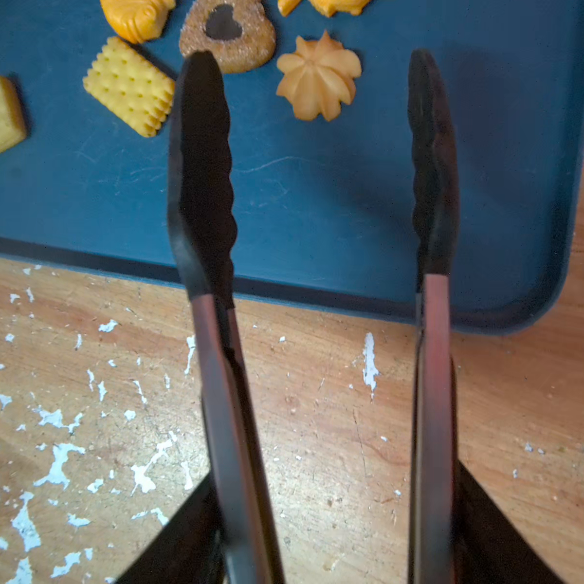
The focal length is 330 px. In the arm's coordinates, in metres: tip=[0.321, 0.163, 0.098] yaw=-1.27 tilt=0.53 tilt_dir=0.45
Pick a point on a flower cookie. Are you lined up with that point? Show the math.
Flower cookie: pixel (317, 76)
Where the gripper would land: (353, 394)
Error right in the image ≈ -0.018 m
Error up in the image ≈ 0.157 m
Image right, in the arm's axes = (cos(yaw), sin(yaw)) = (cos(-1.27), sin(-1.27)) = (0.296, -0.955)
Image up, in the arm's axes = (-sin(yaw), cos(yaw)) = (0.955, 0.296)
Move = error right × image right + error up × image up = -0.018 × (0.296, -0.955) + 0.157 × (0.955, 0.296) = (0.145, 0.064) m
Target = tip + move = (0.321, 0.163) + (0.145, 0.064) = (0.466, 0.227) m
Distance to move = √(0.145² + 0.064²) = 0.158 m
Lined up (within 0.02 m)? 0.158 ≥ 0.02, so no
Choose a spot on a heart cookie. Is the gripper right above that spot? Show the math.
Heart cookie: pixel (230, 31)
Where the gripper would land: (353, 394)
Error right in the image ≈ -0.065 m
Error up in the image ≈ 0.181 m
Image right, in the arm's axes = (cos(yaw), sin(yaw)) = (cos(-1.27), sin(-1.27)) = (0.296, -0.955)
Image up, in the arm's axes = (-sin(yaw), cos(yaw)) = (0.955, 0.296)
Move = error right × image right + error up × image up = -0.065 × (0.296, -0.955) + 0.181 × (0.955, 0.296) = (0.154, 0.116) m
Target = tip + move = (0.321, 0.163) + (0.154, 0.116) = (0.475, 0.279) m
Distance to move = √(0.154² + 0.116²) = 0.193 m
Lined up (within 0.02 m)? 0.193 ≥ 0.02, so no
